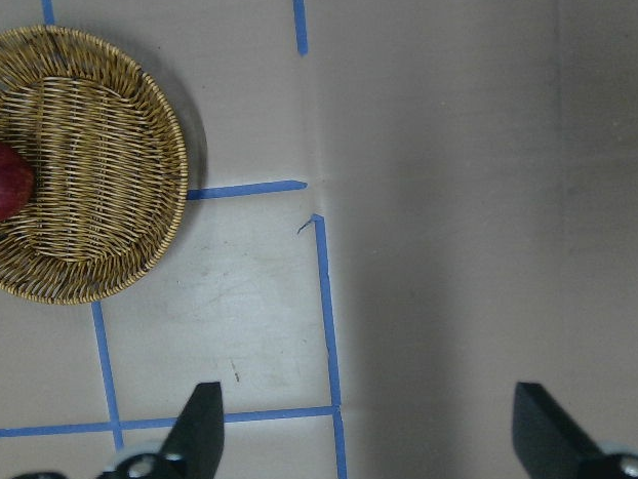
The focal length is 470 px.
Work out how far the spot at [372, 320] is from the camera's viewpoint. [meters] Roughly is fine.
0.49 metres
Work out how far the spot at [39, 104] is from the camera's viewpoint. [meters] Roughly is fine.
0.46 metres
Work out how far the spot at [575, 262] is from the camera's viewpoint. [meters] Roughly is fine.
0.47 metres
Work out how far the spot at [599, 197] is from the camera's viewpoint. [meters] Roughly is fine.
0.46 metres
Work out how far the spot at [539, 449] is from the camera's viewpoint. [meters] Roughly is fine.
0.13 metres
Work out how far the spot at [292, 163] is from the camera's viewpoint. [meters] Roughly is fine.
0.47 metres
